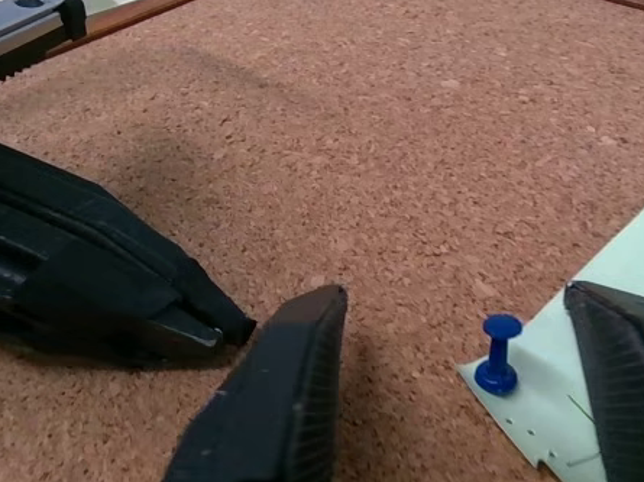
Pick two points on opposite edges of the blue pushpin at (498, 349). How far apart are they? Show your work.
True size ≈ 1.4 cm
Edge pixels: (494, 394), (502, 315)
Size in pixels = √((502 − 494)² + (394 − 315)²) = 79 px
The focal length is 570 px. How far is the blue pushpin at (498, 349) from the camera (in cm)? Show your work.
Distance from the camera = focal length × true size ÷ size in pixels = 570 × 1.4 ÷ 79 = 10.1 cm
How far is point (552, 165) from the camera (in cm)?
14.4
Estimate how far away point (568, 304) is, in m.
0.11
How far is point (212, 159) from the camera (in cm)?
16.0
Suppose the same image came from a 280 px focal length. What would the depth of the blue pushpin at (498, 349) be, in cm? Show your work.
Distance from the camera = focal length × true size ÷ size in pixels = 280 × 1.4 ÷ 79 = 5.0 cm
